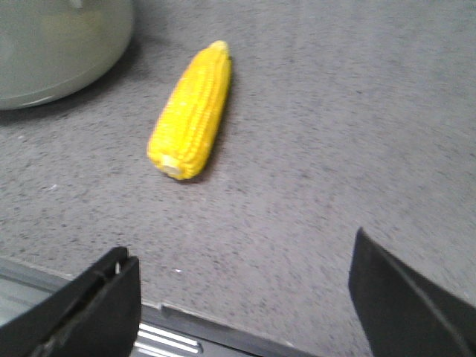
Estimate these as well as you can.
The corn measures 4.9 cm across.
